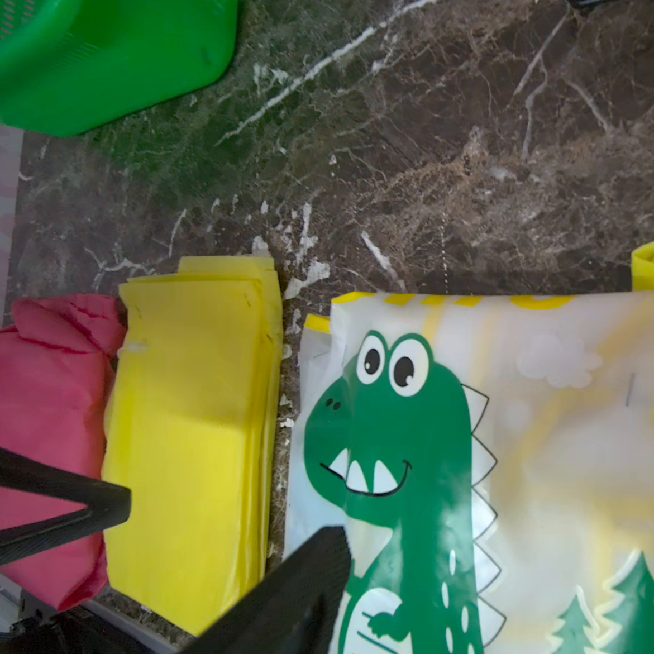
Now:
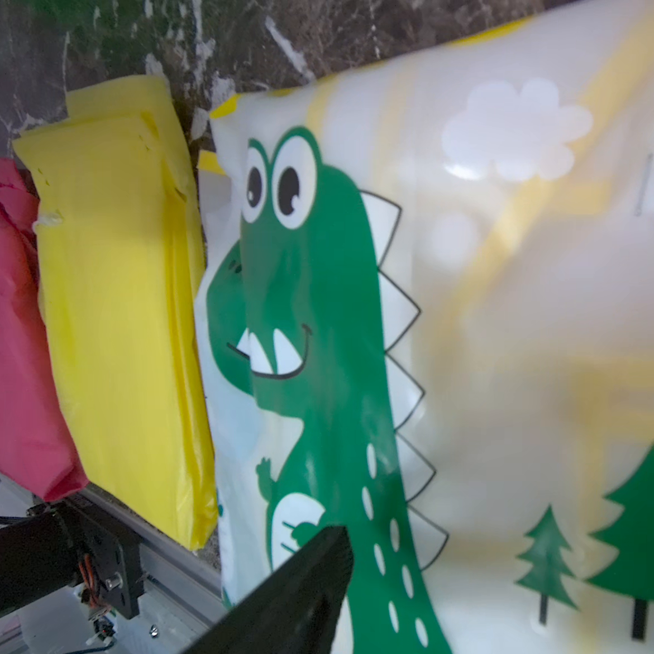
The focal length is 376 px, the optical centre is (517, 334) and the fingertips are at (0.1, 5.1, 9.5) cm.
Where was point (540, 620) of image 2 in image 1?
out of view
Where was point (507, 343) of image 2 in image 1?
[547, 479]
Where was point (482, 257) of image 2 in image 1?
[536, 429]
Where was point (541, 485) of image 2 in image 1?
[570, 581]
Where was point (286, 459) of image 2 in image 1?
[373, 560]
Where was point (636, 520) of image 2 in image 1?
[632, 604]
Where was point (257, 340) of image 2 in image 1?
[358, 466]
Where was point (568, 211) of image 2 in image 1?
[587, 406]
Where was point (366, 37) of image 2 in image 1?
[437, 256]
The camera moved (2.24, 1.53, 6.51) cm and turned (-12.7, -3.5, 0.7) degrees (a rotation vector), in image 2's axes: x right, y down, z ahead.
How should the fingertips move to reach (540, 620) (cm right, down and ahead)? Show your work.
Match in image 1: out of view, so can't triangulate
Depth ≈ 9.1 cm
Right of the camera ≈ 0.6 cm
Down from the camera ≈ 6.5 cm
Offset = (right, down, depth) − fingertips = (0.6, 6.5, 9.1) − (0.1, 5.1, 9.5) = (0.5, 1.4, -0.4) cm
Between the fingers? maybe
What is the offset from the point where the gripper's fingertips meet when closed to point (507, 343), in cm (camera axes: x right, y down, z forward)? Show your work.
Match in image 1: (547, 479)
Lens distortion: small
Corrected for the turn = (547, 479) rotated by (12.7, 3.5, -0.7) degrees = (569, 390)
Shift in x = 569 − 507 = 62 px
Pixels from centre = 569 − 517 = 52 px
Depth = (focal length × move right − pixels from centre × move ahead) ÷ shift = (376 × 2.24 − 52 × 6.51) ÷ 62 = (842.24 − 338.52) ÷ 62 = 503.72 ÷ 62 = 8.1 cm
Right of the camera = (x − centre x) × depth ÷ focal length = (507 − 517) × 8.1 ÷ 376 = -0.2 cm
Down from the camera = (y − centre y) × depth ÷ focal length = (343 − 334) × 8.1 ÷ 376 = 0.2 cm
Offset = (right, down, depth) − fingertips = (-0.2, 0.2, 8.1) − (0.1, 5.1, 9.5) = (-0.3, -4.9, -1.4) cm
Between the fingers? no
